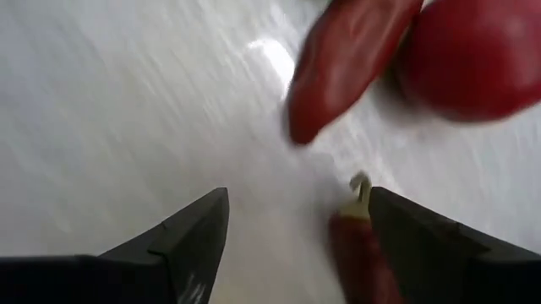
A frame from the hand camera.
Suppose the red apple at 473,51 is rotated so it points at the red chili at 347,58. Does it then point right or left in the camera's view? left
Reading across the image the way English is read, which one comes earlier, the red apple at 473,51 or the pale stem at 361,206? the pale stem
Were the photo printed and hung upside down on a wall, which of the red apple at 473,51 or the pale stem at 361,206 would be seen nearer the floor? the red apple
